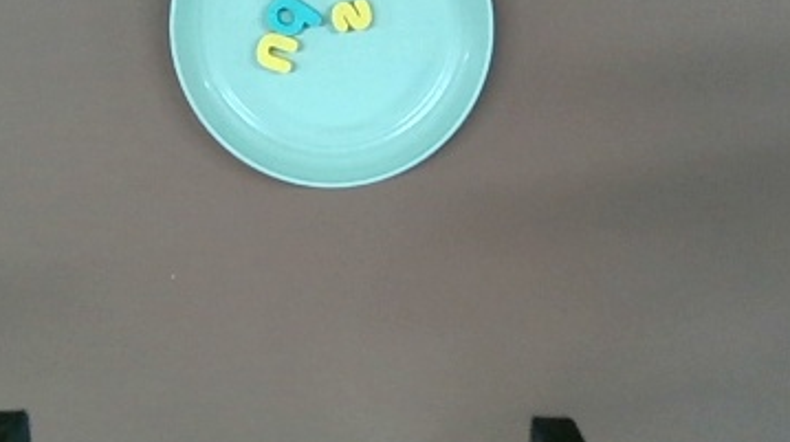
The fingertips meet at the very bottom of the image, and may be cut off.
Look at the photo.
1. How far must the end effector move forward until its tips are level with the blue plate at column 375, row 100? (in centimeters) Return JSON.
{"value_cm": 39.6}
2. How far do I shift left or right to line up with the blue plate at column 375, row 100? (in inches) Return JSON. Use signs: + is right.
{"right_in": 1.3}
